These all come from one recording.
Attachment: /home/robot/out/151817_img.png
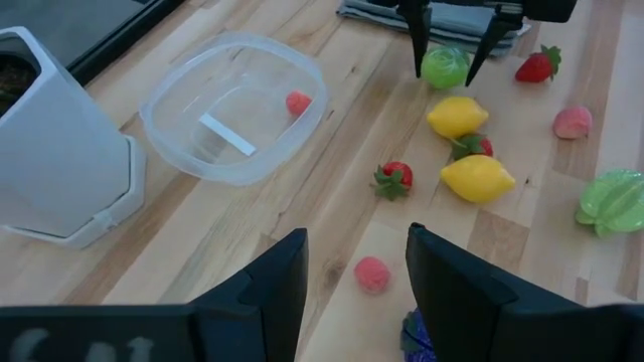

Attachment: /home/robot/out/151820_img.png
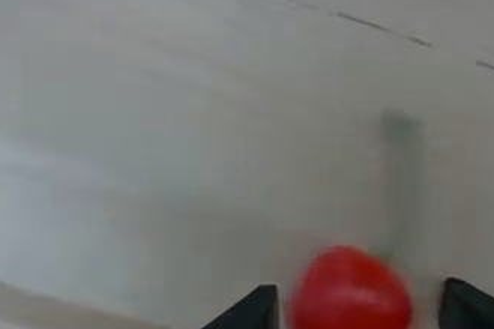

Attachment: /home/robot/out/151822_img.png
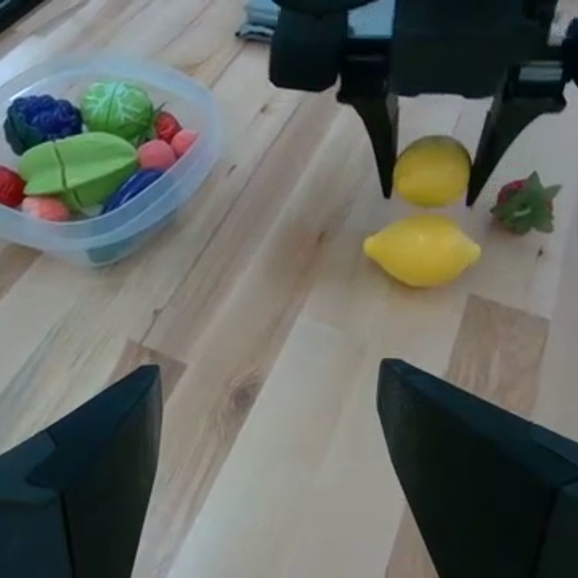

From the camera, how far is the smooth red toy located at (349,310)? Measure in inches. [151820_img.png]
3.9 inches

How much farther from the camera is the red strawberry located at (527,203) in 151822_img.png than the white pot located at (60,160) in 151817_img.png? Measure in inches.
3.3 inches

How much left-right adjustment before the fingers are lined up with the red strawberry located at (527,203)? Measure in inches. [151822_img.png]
7.2 inches to the right

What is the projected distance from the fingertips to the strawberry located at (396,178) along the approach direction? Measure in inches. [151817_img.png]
7.2 inches

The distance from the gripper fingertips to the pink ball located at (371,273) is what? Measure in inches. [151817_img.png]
6.5 inches

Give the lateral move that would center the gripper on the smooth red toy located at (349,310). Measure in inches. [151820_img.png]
0.1 inches to the left

